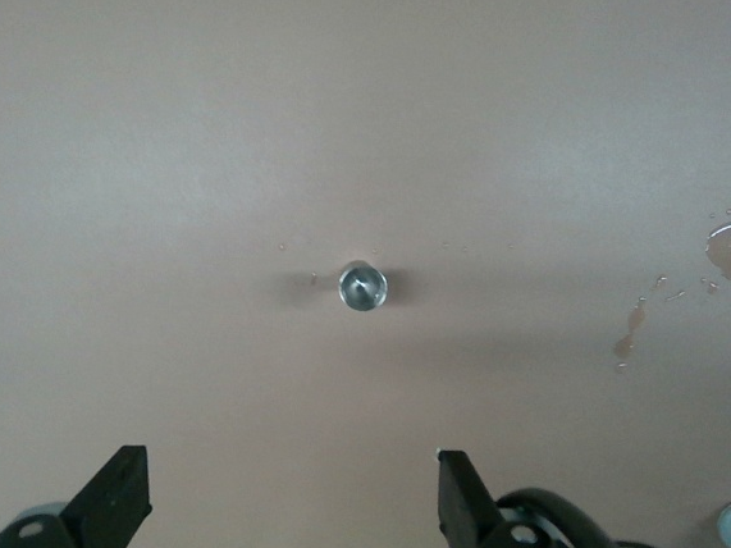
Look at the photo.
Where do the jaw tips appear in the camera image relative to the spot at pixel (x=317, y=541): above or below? Above
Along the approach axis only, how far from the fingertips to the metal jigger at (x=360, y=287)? 0.350 metres
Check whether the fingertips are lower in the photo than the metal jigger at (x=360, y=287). Yes
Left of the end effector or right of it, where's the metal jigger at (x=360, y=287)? Right
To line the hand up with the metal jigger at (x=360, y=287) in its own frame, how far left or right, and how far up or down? Right by 0.046 metres, up by 0.031 metres
